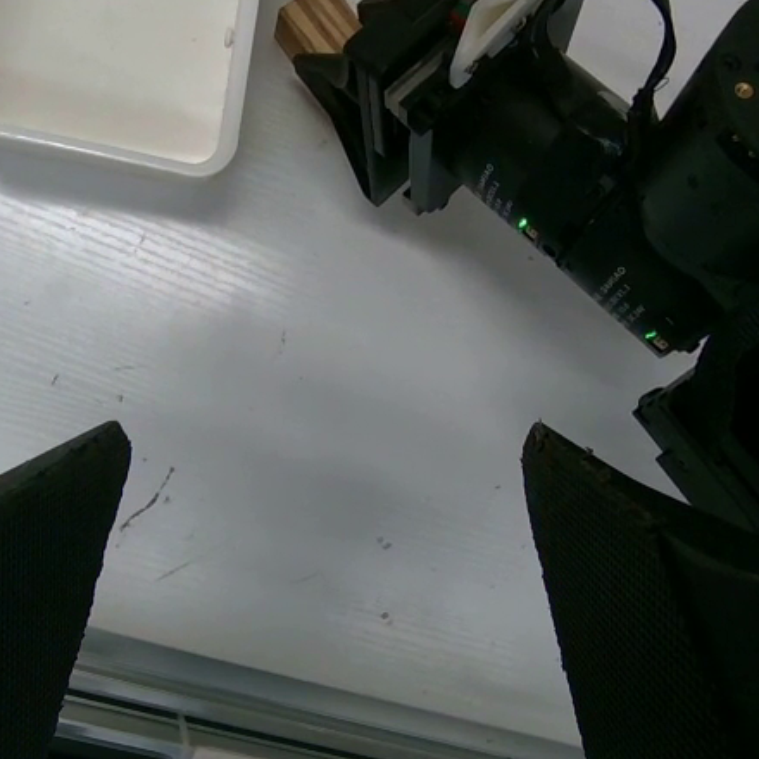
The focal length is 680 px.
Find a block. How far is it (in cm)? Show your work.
Position in the image: (319, 21)
Edge pixels: (283, 47), (349, 3)
Size in pixels = sqrt((349 - 283)^2 + (47 - 3)^2) = 79 px
Actual size ≈ 3.7 cm
Distance = focal length * actual size / size in pixels = 680 * 3.7 / 79 = 31.8 cm
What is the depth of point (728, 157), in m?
0.157
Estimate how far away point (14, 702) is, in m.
0.100
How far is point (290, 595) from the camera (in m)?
0.355
